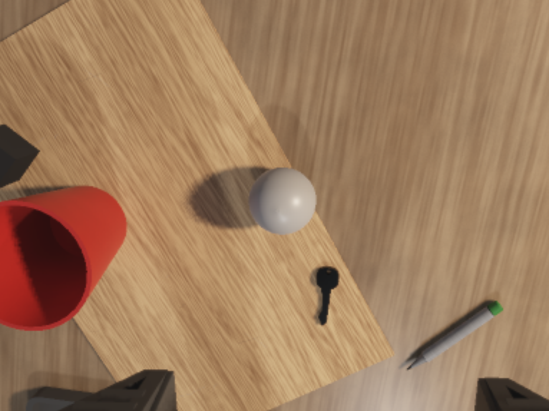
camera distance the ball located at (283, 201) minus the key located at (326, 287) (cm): -6.3
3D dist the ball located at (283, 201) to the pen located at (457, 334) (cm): 18.5
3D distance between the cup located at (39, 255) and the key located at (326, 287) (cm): 22.1
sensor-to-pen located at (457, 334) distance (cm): 41.2
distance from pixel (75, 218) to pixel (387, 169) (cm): 22.0
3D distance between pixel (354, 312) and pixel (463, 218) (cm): 11.7
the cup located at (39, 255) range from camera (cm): 42.2
